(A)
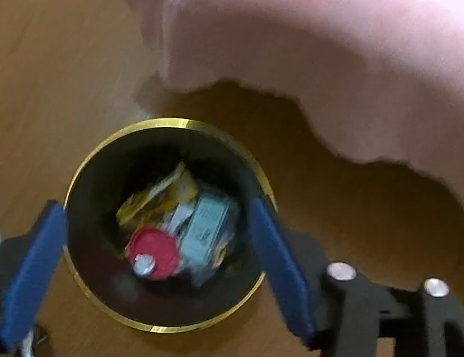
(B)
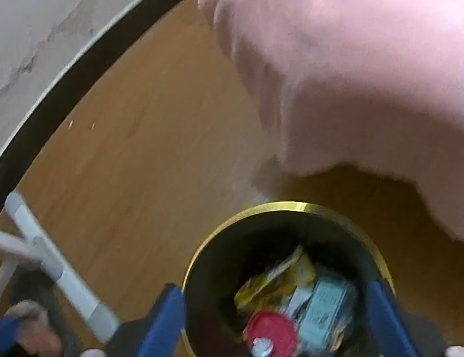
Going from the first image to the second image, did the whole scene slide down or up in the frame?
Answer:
down
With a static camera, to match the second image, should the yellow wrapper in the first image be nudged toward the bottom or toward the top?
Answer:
toward the bottom
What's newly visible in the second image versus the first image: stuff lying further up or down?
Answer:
up
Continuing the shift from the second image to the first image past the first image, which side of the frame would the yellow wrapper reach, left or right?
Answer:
left
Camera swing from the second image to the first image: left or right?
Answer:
right
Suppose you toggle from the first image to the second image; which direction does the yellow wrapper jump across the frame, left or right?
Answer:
right
